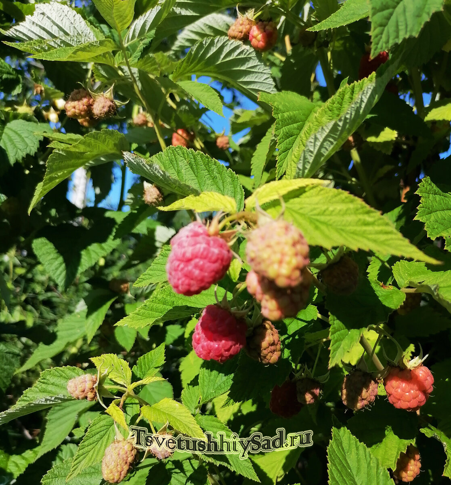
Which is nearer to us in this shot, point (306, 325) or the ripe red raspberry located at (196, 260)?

ripe red raspberry located at (196, 260)

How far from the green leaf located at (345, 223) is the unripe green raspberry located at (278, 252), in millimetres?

32

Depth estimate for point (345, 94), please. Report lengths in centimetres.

24.2

